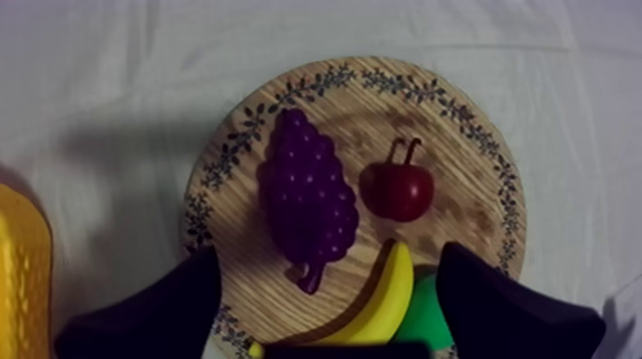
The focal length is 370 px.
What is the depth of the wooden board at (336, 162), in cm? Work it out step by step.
True size ≈ 19.0 cm
Endpoints: (307, 65), (370, 274)
Size in pixels = √((370 - 307)² + (274 - 65)²) = 218 px
Depth = focal length × true size / size in pixels = 370 × 19.0 / 218 = 32.2 cm
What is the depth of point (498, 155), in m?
0.337
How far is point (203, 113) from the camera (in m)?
0.298
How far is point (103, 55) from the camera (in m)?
0.280
